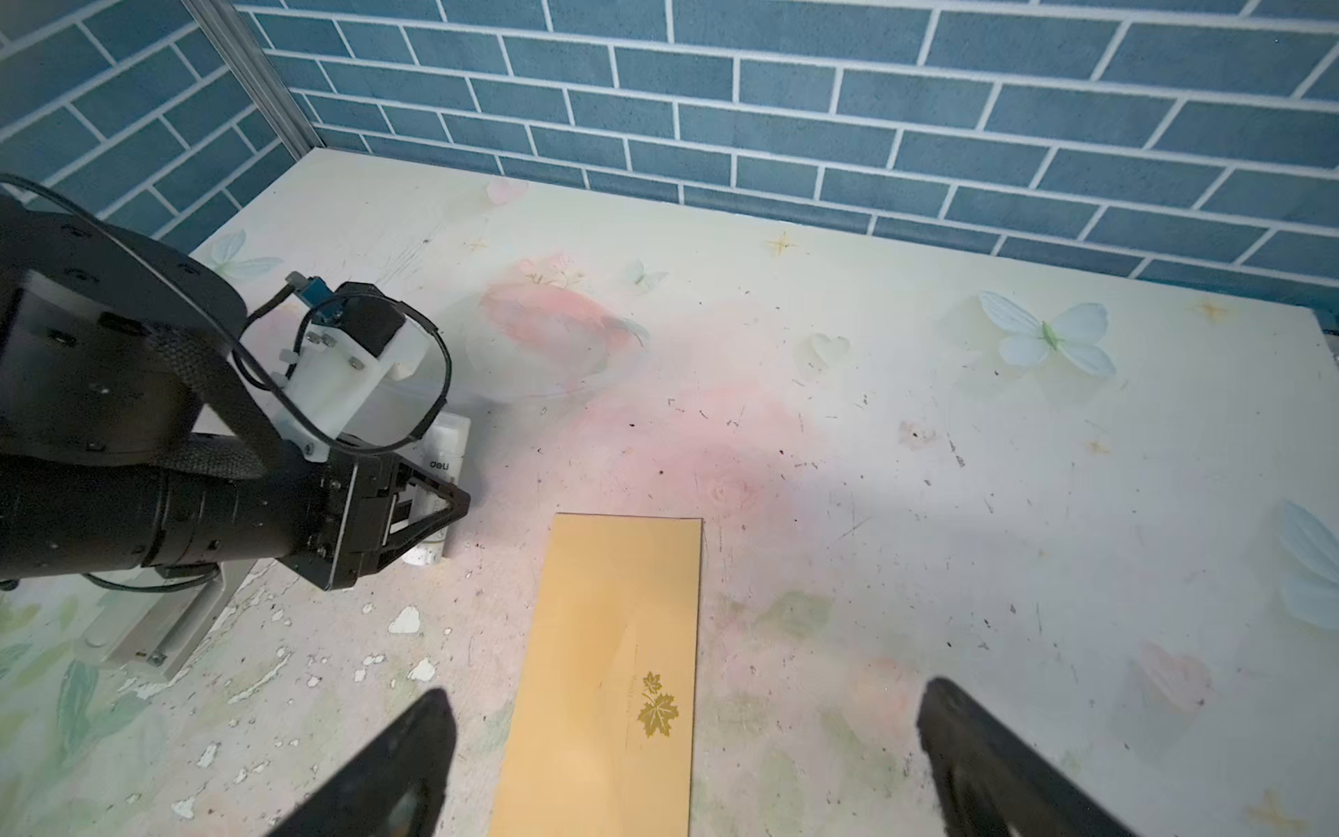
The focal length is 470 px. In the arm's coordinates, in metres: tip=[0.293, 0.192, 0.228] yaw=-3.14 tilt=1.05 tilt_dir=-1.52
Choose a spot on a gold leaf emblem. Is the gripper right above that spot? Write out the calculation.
Gold leaf emblem: at (657, 713)
Spot straight below the gripper: (707, 747)
Offset right in the image ≈ -0.030 m
Offset up in the image ≈ 0.017 m
Image right, in the arm's axes = (cos(yaw), sin(yaw)) = (cos(-3.14), sin(-3.14)) = (-1.000, -0.002)
Image up, in the arm's axes = (-sin(yaw), cos(yaw)) = (0.002, -1.000)
Move = offset right × image right + offset up × image up = -0.030 × (-1.000, -0.002) + 0.017 × (0.002, -1.000) = (0.030, -0.017) m
New position = tip + move = (0.293, 0.192) + (0.030, -0.017) = (0.323, 0.175) m
Distance to move = √(0.030² + (-0.017)²) = 0.034 m
Lined up (within 0.02 m)? 0.034 ≥ 0.02, so no
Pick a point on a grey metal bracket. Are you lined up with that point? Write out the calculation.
Grey metal bracket: at (165, 622)
Spot straight below the gripper: (707, 747)
Offset right in the image ≈ -0.350 m
Offset up in the image ≈ 0.069 m
Image right, in the arm's axes = (cos(yaw), sin(yaw)) = (cos(-3.14), sin(-3.14)) = (-1.000, -0.002)
Image up, in the arm's axes = (-sin(yaw), cos(yaw)) = (0.002, -1.000)
Move = offset right × image right + offset up × image up = -0.350 × (-1.000, -0.002) + 0.069 × (0.002, -1.000) = (0.350, -0.068) m
New position = tip + move = (0.293, 0.192) + (0.350, -0.068) = (0.643, 0.124) m
Distance to move = √(0.350² + (-0.068)²) = 0.357 m
Lined up (within 0.02 m)? 0.357 ≥ 0.02, so no
